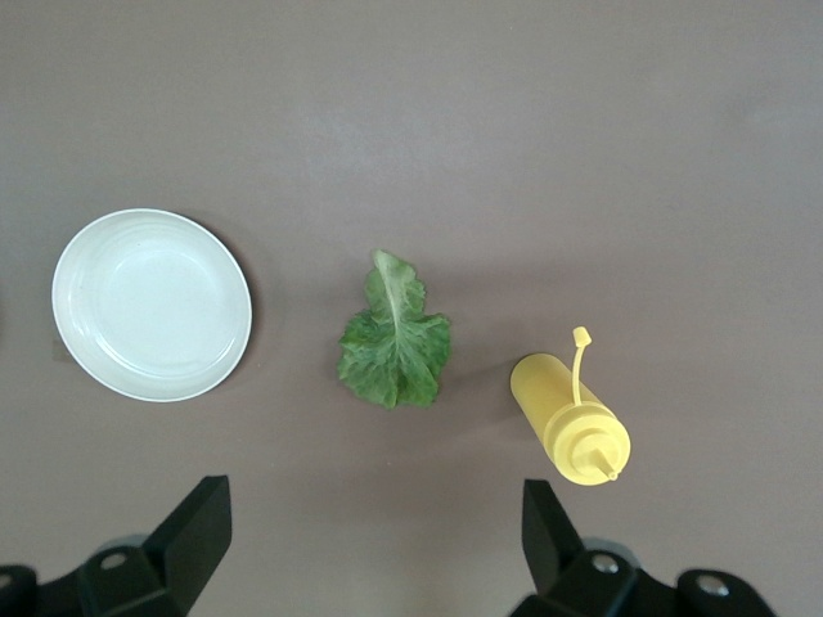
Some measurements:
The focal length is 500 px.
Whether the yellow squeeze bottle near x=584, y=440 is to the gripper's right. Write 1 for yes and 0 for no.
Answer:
1
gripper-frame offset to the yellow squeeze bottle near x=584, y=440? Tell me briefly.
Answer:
It's 14.2 centimetres right, 6.4 centimetres down and 20.8 centimetres forward.
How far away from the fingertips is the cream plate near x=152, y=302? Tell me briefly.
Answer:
Looks like 44.4 centimetres.
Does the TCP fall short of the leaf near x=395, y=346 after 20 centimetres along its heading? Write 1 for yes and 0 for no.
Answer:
1
